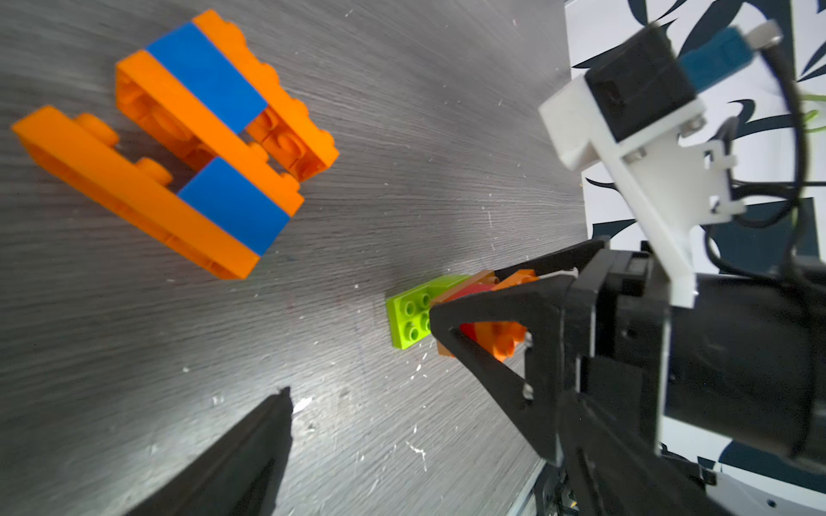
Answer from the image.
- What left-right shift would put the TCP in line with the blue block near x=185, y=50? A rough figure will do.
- Left: 79 millimeters
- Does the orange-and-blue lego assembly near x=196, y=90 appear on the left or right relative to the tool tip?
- Left
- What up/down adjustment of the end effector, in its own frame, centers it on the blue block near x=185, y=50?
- Up: 100 millimeters
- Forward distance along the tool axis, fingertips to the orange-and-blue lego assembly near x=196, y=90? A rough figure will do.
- ~49 millimeters
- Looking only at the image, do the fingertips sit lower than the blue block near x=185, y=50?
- Yes
